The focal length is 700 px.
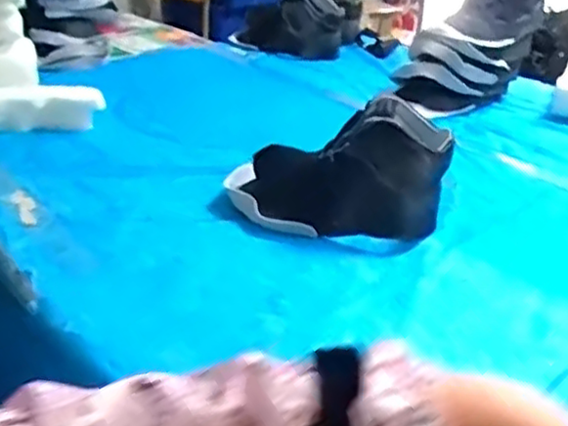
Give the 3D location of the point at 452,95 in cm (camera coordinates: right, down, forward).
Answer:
(30.9, -21.6, 127.4)

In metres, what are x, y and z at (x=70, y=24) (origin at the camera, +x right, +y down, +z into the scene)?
(-0.479, -0.424, 1.589)

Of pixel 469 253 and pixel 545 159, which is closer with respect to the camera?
pixel 469 253

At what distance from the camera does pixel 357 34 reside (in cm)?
161.0

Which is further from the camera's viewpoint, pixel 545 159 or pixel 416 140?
pixel 545 159

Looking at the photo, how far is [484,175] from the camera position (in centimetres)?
99.2

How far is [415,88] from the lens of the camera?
1268 millimetres

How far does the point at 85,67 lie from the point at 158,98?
30.6cm

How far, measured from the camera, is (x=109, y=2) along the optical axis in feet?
5.11

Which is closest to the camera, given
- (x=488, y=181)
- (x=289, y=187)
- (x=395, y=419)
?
(x=395, y=419)

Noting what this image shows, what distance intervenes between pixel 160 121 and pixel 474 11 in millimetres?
599

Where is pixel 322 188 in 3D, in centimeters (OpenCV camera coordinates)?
(4.5, -2.9, 81.9)

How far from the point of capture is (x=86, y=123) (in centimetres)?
121.2

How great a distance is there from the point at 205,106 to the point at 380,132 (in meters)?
0.57

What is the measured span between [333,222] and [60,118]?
0.60m

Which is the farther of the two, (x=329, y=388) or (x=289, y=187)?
(x=289, y=187)

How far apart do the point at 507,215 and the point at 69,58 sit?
1034mm

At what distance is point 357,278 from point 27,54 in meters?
0.93

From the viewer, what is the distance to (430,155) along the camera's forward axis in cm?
78.1

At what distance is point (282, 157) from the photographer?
88.4 centimetres

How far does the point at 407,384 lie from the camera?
0.25m

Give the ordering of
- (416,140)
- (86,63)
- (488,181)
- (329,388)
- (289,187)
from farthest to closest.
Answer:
(86,63)
(488,181)
(289,187)
(416,140)
(329,388)

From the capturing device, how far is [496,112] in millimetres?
1262
